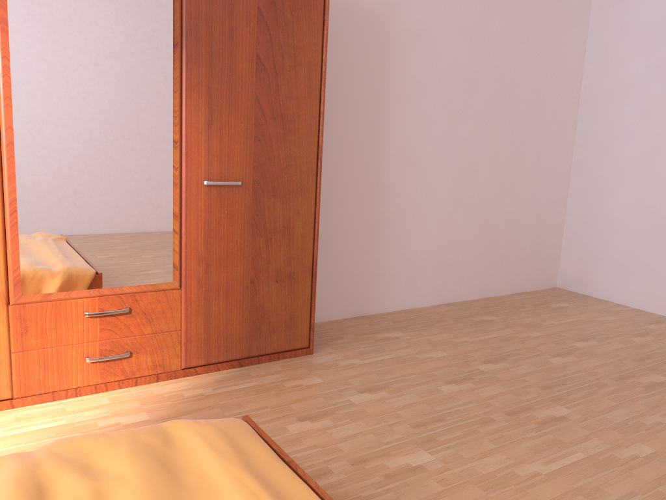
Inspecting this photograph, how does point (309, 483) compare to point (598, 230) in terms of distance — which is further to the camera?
point (598, 230)

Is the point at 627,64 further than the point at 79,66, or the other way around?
the point at 627,64

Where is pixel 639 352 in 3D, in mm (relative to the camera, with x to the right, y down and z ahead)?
(1787, 597, 3362)

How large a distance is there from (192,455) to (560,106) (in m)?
4.09

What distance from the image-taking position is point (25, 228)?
7.25 feet

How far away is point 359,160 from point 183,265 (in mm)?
1433

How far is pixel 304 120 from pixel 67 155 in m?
1.08

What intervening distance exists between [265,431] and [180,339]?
2.21 ft

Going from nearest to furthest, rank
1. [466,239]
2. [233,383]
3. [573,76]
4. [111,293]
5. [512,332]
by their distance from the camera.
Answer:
[111,293] < [233,383] < [512,332] < [466,239] < [573,76]

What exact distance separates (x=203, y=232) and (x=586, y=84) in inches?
137

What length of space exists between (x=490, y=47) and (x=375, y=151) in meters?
1.20

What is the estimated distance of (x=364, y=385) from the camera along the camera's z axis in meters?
2.71

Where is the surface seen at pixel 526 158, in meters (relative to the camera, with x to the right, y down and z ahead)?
(1.48, -0.70, 4.41)

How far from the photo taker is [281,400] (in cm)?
251

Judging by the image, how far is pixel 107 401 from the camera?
241cm

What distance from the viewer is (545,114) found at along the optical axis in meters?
4.44

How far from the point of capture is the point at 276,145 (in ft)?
8.96

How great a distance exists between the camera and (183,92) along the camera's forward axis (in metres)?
2.45

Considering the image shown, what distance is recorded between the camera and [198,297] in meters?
2.65

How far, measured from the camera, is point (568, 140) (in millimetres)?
4647

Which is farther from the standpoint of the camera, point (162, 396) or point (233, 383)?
point (233, 383)

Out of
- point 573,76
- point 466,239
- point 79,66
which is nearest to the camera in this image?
point 79,66

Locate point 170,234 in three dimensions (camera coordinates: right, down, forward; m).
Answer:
(-0.71, -0.07, 2.52)
